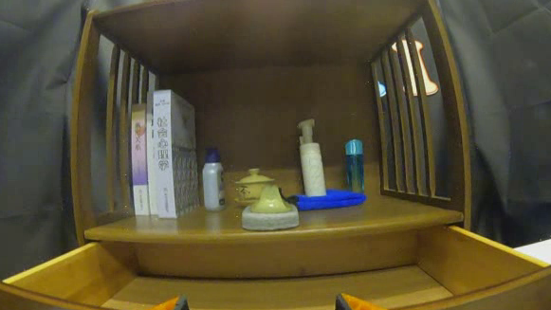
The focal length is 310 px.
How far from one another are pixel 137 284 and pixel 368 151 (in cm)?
59.2

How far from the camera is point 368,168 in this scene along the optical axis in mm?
721

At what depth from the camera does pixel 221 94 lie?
2.402 ft

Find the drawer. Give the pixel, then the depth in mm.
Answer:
(269,290), 411 mm

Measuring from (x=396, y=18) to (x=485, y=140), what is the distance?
2.803ft

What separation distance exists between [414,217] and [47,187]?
1.014 meters

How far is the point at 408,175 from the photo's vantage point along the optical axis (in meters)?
0.562

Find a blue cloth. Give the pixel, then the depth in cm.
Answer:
(331, 199), 55.0 cm

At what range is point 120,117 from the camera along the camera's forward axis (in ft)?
1.708

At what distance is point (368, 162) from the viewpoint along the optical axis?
2.369ft

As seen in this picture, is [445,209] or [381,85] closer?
[445,209]

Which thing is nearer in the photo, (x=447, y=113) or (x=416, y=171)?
(x=447, y=113)

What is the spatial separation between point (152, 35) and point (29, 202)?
2.354 feet

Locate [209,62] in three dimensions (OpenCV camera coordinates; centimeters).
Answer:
(-14.8, -24.4, 66.8)

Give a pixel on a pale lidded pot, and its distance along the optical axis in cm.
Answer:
(253, 182), 58.8 cm

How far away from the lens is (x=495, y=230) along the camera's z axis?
960 mm

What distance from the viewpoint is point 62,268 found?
27.6 cm

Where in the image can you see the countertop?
[374,216]

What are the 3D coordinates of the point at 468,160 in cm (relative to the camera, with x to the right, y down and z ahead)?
(26.0, 0.5, 36.2)

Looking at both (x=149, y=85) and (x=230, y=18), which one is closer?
(x=230, y=18)

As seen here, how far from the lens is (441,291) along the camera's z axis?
343 millimetres

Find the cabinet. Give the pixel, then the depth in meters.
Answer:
[265, 53], 0.644 meters
